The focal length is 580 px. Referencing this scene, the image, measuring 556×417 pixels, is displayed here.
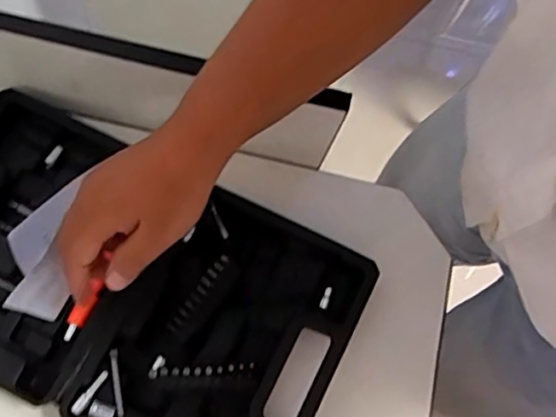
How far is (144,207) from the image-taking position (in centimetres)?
33.0

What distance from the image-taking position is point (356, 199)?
51.7 cm

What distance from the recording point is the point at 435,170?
2.285ft

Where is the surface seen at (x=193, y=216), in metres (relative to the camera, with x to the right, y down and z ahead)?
(-0.052, 0.006, 0.345)

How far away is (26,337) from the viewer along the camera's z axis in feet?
1.36

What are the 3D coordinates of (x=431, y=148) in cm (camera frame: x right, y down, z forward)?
(17.1, -6.3, 71.6)

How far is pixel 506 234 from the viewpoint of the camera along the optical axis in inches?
12.22

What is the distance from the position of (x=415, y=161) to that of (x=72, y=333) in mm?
491

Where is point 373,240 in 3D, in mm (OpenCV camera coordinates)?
(79, 30, 513)

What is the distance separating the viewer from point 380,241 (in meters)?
0.51

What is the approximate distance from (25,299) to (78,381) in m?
0.07

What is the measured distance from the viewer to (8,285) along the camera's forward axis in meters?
0.43

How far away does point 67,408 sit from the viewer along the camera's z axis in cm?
38.5

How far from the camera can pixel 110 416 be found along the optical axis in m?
0.39
